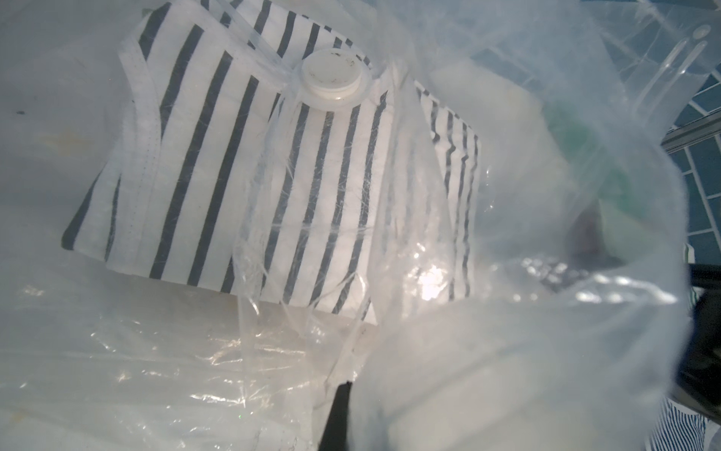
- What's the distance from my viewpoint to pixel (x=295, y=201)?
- ~15.6 centimeters.
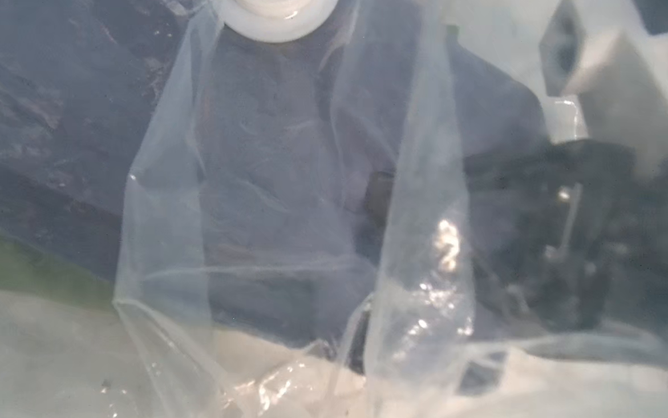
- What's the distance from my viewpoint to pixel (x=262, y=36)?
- ~18.1 centimeters.
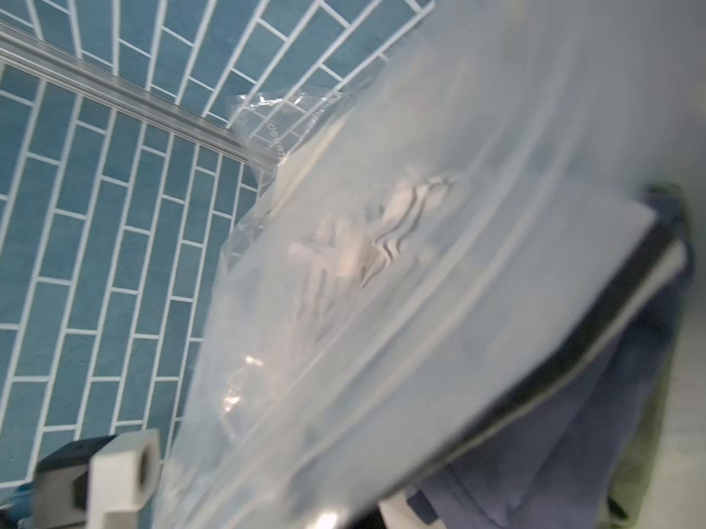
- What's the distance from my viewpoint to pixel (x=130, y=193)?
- ~43.7 centimeters.
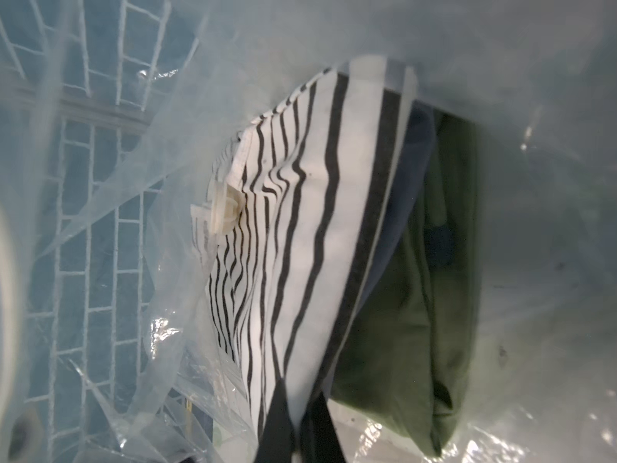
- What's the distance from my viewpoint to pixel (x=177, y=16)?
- ~31.1 centimeters.
